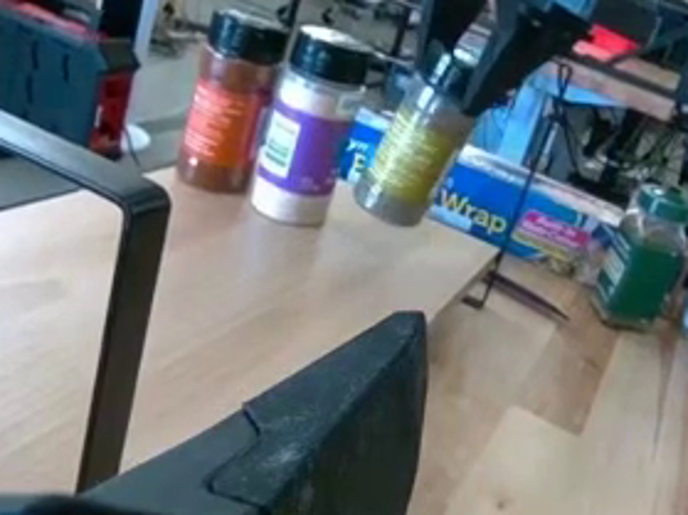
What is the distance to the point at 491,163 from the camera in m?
0.683

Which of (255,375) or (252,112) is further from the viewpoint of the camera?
(252,112)

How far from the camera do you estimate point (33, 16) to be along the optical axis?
2.455 meters

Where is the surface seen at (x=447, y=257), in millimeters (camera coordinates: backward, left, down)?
(-510, -67, 0)

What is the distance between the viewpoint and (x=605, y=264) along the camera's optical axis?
60.6cm

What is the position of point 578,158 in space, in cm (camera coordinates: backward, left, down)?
(-269.6, -81.6, -34.3)

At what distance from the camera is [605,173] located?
2858 mm

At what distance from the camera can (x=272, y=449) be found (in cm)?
7.0

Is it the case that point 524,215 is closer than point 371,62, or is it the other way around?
point 371,62

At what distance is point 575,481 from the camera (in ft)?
1.337

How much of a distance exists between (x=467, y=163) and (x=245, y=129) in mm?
244

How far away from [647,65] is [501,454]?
2.080 metres

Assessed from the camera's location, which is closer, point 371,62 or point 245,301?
point 245,301

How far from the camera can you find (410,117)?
45.6 centimetres

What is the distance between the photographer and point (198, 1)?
4.176 meters

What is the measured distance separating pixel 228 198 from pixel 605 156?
2.545 metres

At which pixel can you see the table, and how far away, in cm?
[551,420], 45.2 cm

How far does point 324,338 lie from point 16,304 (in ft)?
0.413
